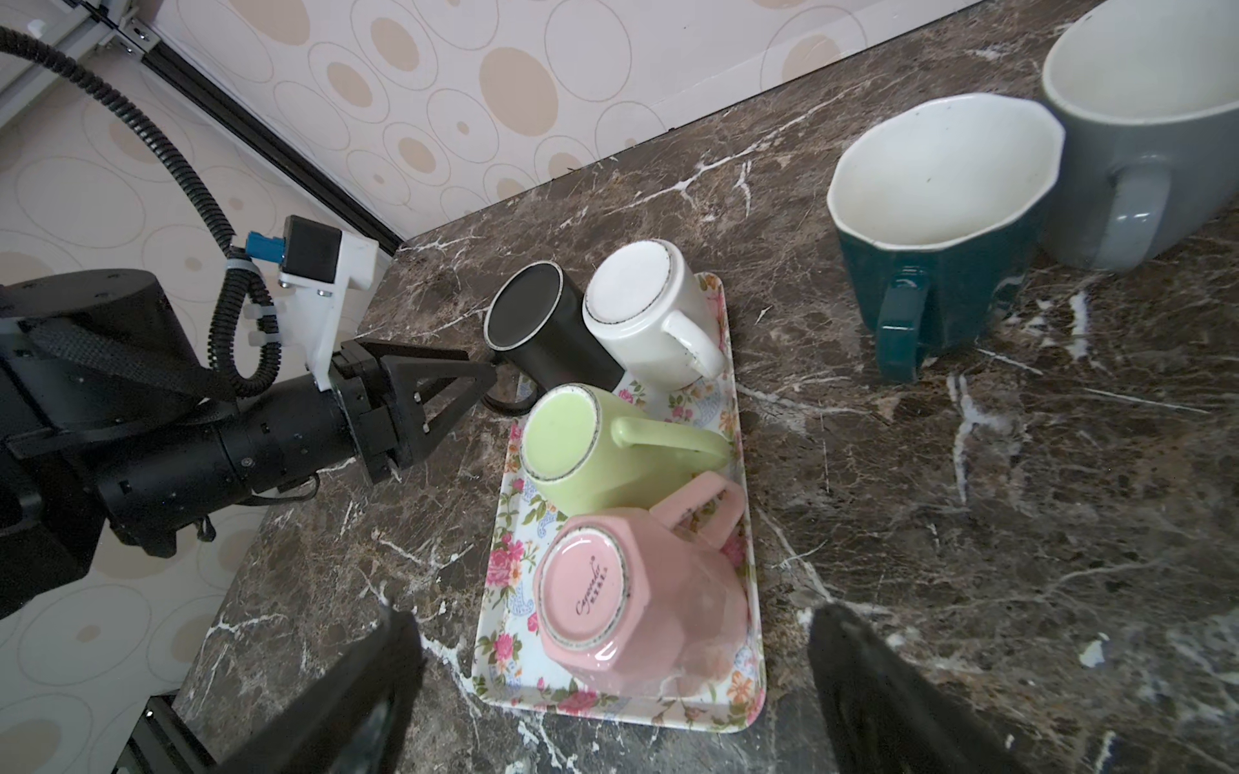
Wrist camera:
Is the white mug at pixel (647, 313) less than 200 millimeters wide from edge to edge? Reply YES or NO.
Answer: YES
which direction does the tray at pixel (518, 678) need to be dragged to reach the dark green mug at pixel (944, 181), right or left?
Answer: Right
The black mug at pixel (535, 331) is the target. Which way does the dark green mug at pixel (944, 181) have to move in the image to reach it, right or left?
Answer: Left
